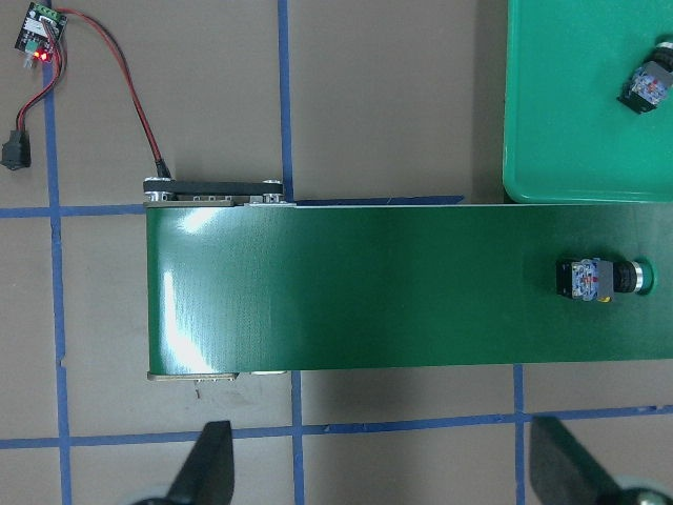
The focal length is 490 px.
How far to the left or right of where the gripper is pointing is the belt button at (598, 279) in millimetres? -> right 217
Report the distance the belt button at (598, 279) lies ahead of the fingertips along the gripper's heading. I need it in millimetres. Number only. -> 279
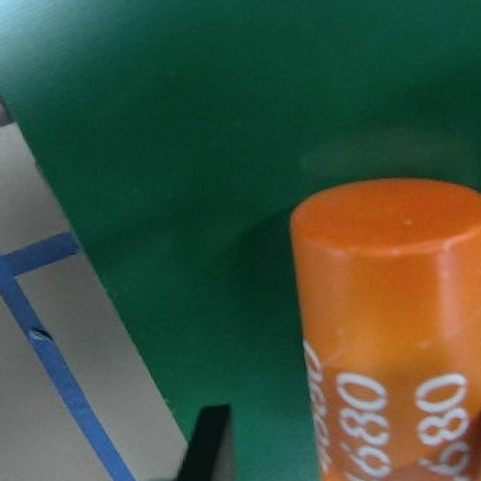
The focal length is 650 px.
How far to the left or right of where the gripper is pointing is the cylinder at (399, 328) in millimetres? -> right 7
